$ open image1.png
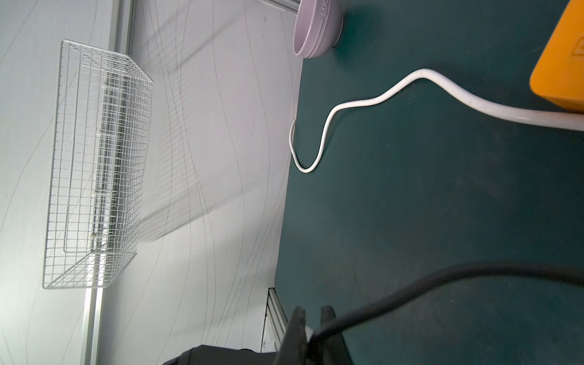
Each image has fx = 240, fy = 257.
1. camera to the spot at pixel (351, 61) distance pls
0.375 metres
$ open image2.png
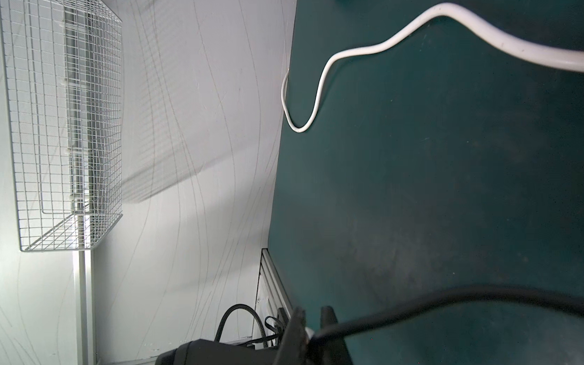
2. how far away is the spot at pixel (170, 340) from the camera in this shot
0.654 metres
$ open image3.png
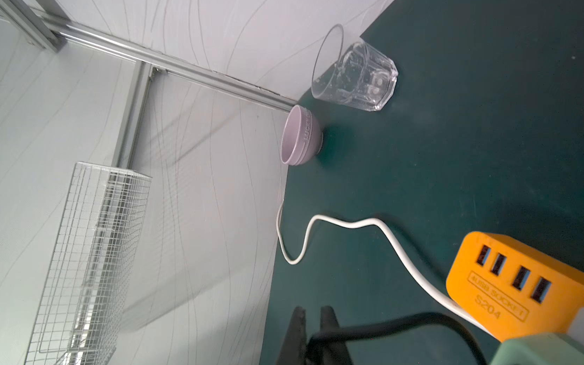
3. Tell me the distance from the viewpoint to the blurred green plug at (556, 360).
0.077 metres
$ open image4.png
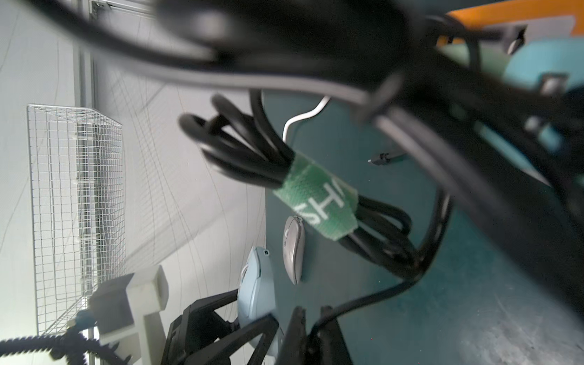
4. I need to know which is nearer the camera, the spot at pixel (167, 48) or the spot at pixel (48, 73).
the spot at pixel (167, 48)
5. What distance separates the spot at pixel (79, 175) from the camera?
0.554 metres
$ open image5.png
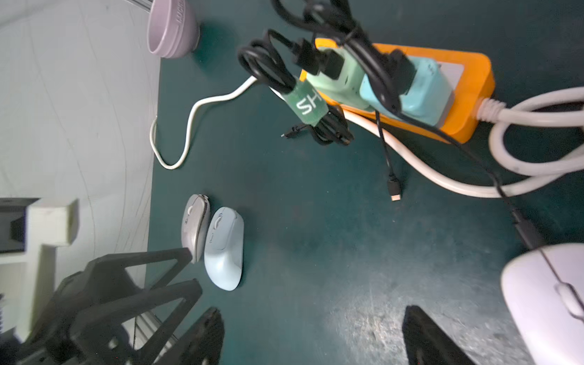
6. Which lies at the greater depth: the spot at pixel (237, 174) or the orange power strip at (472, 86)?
the spot at pixel (237, 174)
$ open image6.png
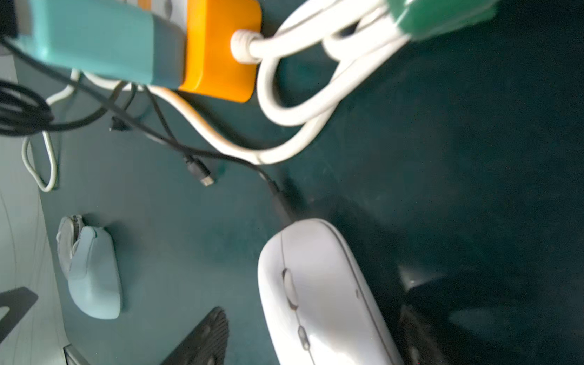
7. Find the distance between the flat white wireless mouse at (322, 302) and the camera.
0.086 metres
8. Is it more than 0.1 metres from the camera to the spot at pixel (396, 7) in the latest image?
no
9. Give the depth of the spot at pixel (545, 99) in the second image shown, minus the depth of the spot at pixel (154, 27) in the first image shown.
-0.434 metres
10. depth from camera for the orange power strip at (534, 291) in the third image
0.118 metres
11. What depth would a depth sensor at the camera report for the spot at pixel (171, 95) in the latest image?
0.168 metres
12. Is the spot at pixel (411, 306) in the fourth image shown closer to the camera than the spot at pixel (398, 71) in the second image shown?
yes
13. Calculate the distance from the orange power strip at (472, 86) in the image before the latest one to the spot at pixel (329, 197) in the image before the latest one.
0.148 metres
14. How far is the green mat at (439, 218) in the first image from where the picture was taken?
0.193 metres
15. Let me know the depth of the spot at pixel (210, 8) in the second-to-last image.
0.477 metres
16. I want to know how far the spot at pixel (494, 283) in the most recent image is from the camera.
0.078 metres
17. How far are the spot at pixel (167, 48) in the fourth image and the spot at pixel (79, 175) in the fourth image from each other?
0.660 metres
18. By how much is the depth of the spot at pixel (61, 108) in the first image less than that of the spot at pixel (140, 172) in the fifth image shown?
0.125 metres
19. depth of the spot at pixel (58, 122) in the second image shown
0.474 metres
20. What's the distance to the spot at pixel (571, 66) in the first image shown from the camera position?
0.104 metres
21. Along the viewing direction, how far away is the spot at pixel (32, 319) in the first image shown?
0.529 metres
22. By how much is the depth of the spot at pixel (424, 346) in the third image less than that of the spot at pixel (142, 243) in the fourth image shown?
0.415 metres
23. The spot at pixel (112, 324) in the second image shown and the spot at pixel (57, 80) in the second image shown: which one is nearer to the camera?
the spot at pixel (57, 80) in the second image shown
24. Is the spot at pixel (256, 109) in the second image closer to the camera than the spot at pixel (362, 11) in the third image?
no
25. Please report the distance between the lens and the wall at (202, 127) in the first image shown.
0.599 metres
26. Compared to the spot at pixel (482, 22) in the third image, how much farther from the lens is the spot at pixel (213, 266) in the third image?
0.433 metres
